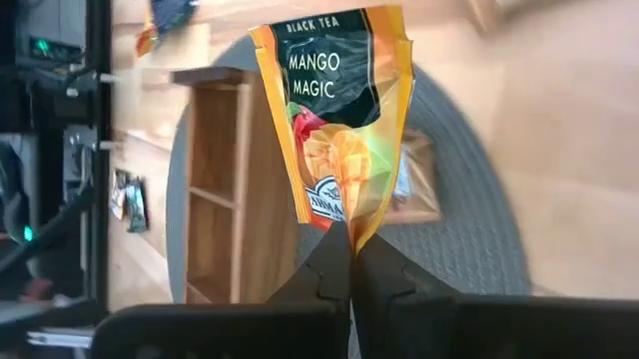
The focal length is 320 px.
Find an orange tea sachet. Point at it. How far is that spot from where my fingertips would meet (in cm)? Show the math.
Where the fingertips would meet: pixel (348, 236), depth ≈ 10.9 cm
Orange tea sachet: pixel (335, 64), depth ≈ 9.4 cm
Forward = object depth - fingertip depth = 9.4 - 10.9 = -1.5 cm
Right of the fingertips ≈ -0.5 cm
Down from the fingertips ≈ -5.3 cm
Distance = sqrt(forward^2 + right^2 + down^2) = sqrt((-1.5)^2 + (-0.5)^2 + (-5.3)^2) = 5.5 cm
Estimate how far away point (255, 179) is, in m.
0.200
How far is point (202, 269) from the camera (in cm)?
26.1
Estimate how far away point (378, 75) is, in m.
0.091
